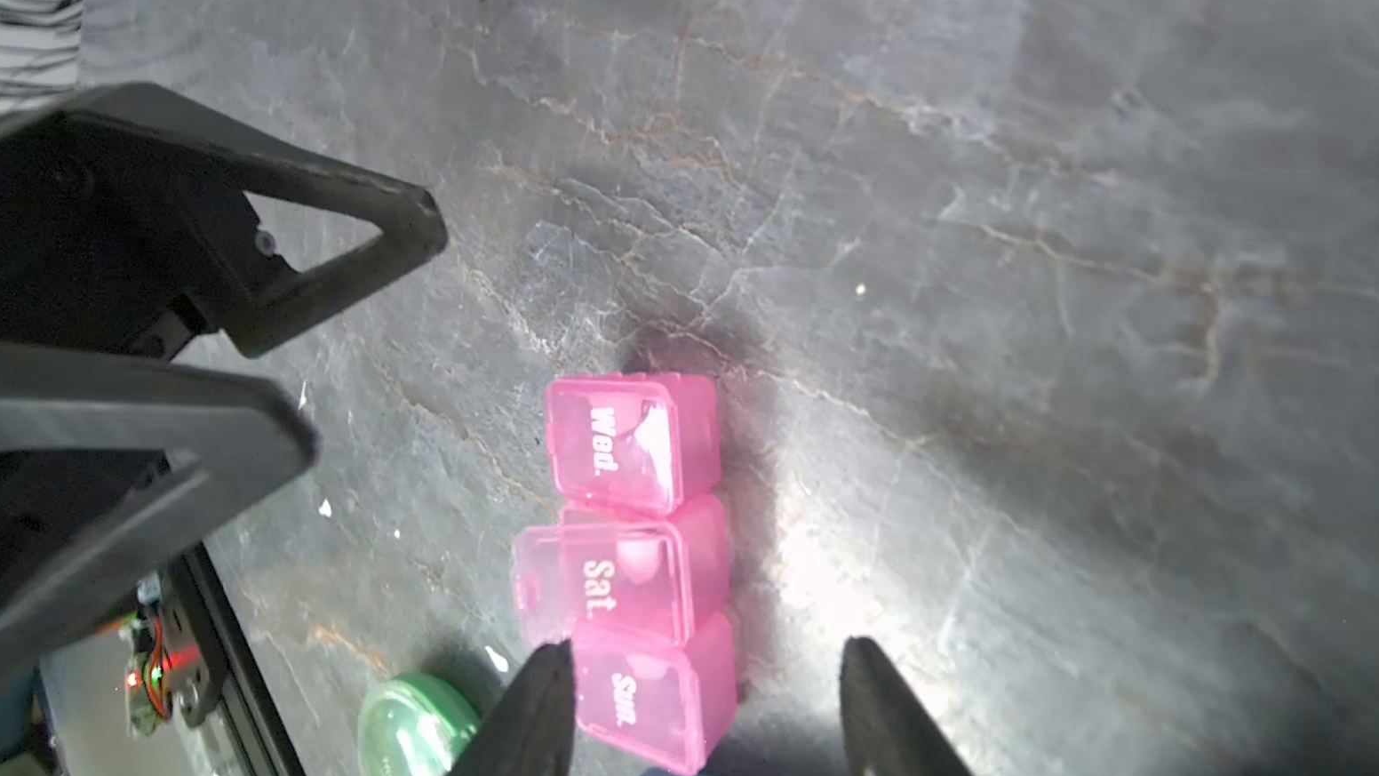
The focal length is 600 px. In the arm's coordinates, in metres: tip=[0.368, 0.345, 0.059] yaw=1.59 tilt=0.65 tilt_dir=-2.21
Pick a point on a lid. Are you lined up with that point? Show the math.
Lid: at (415, 715)
Spot straight below the gripper: (819, 549)
Offset right in the image ~ -0.143 m
Offset up in the image ~ -0.086 m
Image right, in the arm's axes = (cos(yaw), sin(yaw)) = (cos(1.59), sin(1.59)) = (-0.019, 1.000)
Image up, in the arm's axes = (-sin(yaw), cos(yaw)) = (-1.000, -0.019)
Move = offset right * image right + offset up * image up = -0.143 * (-0.019, 1.000) + (-0.086) * (-1.000, -0.019) = (0.089, -0.141) m
Target = tip + move = (0.368, 0.345) + (0.089, -0.141) = (0.457, 0.204) m
Distance to move = sqrt(0.089**2 + (-0.141)**2) = 0.167 m
Lined up (within 0.02 m)? 0.167 >= 0.02, so no
